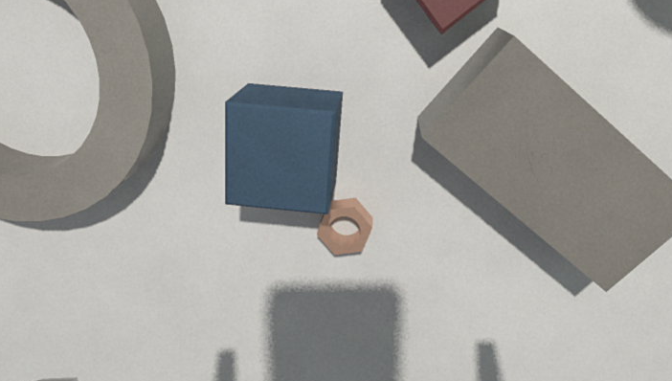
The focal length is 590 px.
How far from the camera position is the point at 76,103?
0.765ft

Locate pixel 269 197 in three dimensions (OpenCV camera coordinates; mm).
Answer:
(-23, 2, 201)

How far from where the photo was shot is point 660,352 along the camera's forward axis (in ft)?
0.820

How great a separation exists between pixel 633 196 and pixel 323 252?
4.64 inches

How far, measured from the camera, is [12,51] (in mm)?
228

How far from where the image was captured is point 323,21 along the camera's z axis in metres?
0.215

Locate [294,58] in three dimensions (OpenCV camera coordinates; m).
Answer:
(-0.015, -0.049, 0.220)

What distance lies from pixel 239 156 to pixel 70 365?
15.5 centimetres

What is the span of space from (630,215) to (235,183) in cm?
13.3

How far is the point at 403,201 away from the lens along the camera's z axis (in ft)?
0.774

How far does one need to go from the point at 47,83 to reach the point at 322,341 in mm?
154

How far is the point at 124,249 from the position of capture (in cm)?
25.4

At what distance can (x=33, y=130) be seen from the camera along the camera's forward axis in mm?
238

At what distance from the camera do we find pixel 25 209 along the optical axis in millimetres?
224

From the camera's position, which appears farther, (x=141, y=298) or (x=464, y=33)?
(x=141, y=298)
